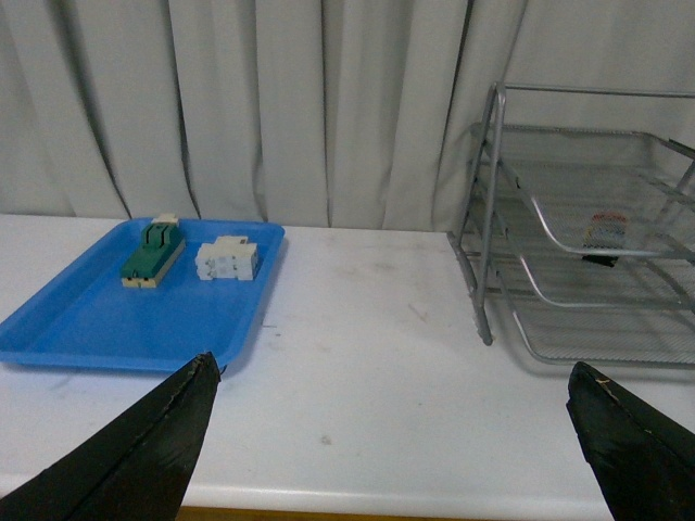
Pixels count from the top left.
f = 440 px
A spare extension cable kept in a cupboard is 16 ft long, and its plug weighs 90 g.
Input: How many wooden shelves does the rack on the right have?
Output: The rack's shelves are metal mesh, not wooden.
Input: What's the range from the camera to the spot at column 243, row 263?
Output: 23.3 inches.
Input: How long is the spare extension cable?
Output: 16 ft
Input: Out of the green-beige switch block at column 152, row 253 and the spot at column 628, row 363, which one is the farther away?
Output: The green-beige switch block at column 152, row 253.
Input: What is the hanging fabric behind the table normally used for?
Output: Covering windows or dividing a space
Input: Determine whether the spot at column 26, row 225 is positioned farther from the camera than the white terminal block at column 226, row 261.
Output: Yep.
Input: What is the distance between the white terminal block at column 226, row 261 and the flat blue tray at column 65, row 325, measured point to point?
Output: 8.0 inches.
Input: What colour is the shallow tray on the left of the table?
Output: Blue
